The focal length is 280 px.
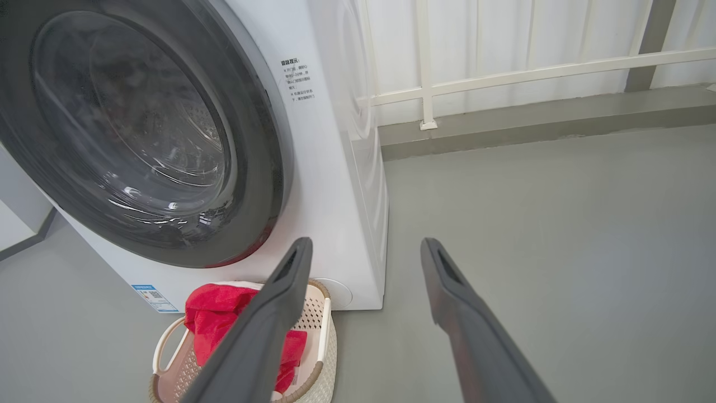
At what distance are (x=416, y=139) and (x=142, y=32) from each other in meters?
0.934

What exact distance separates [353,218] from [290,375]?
11.91 inches

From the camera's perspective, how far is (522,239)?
2.141ft

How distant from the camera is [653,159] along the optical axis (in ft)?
2.566

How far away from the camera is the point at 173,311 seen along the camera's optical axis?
0.674 m

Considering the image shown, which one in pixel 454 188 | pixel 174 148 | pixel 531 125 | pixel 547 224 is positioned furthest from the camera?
pixel 531 125

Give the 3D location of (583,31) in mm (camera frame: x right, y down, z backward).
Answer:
(845, -624, -987)

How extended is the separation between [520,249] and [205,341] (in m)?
0.662

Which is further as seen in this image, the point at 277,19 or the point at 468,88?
the point at 468,88

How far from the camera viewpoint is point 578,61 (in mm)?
1038

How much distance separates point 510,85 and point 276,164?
1.199 metres

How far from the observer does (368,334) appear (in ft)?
1.768

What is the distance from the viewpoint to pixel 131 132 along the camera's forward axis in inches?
17.62

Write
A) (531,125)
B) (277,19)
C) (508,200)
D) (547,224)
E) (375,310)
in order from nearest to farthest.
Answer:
(277,19), (375,310), (547,224), (508,200), (531,125)

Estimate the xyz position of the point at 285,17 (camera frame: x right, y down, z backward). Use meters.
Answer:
(-0.076, -0.196, -0.293)

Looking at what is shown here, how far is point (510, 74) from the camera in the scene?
106.0 centimetres

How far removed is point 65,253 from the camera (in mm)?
1092

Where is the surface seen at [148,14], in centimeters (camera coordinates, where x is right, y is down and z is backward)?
(-21.6, -19.3, -27.9)

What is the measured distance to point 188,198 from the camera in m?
0.479

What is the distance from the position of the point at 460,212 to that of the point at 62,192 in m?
0.859

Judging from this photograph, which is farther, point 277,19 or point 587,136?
point 587,136

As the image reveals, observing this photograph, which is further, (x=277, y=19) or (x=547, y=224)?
(x=547, y=224)

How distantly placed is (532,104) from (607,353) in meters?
1.062
